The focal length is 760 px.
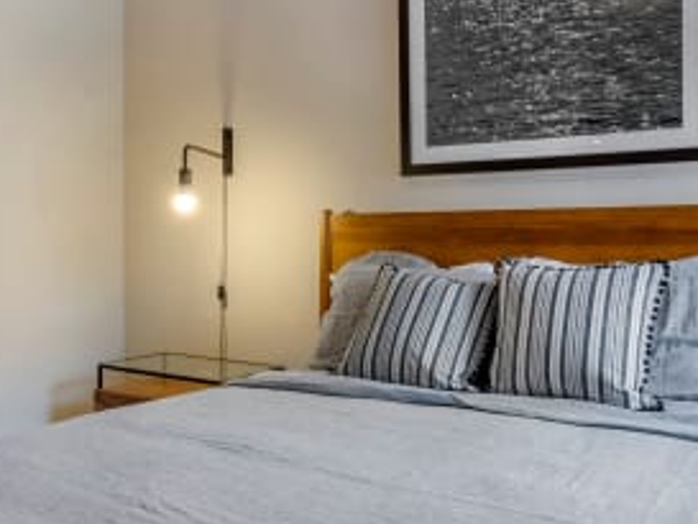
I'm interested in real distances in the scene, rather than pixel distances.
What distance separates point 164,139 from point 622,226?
2.07 m

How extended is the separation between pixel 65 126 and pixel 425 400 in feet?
7.44

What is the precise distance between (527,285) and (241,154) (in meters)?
1.59

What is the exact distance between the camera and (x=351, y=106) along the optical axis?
2.98 metres

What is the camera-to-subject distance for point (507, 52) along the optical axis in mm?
2597

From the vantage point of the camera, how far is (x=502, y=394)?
199 centimetres

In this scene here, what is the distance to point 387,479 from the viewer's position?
134cm

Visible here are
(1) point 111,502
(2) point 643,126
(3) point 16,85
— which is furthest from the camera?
(3) point 16,85

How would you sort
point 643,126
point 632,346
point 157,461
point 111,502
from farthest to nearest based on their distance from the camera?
point 643,126 → point 632,346 → point 157,461 → point 111,502

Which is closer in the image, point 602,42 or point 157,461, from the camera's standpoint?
point 157,461

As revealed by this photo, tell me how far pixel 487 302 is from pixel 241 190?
1.44 metres

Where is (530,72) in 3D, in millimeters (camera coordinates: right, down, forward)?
(586, -623, 2560)

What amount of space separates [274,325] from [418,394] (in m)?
1.34

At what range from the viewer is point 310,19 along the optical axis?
3.06 m

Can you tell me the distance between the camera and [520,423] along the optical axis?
5.75 feet

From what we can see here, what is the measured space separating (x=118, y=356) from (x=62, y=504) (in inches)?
102

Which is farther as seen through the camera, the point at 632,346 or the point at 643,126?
the point at 643,126

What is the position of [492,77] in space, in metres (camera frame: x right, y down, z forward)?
(0.48, -0.63, 2.63)

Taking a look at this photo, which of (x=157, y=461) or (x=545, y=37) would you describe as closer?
(x=157, y=461)

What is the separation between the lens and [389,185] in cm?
289

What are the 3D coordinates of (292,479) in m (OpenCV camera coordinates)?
(-0.10, 0.37, 1.32)

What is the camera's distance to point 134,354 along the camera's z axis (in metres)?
3.66

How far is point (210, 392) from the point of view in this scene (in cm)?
208
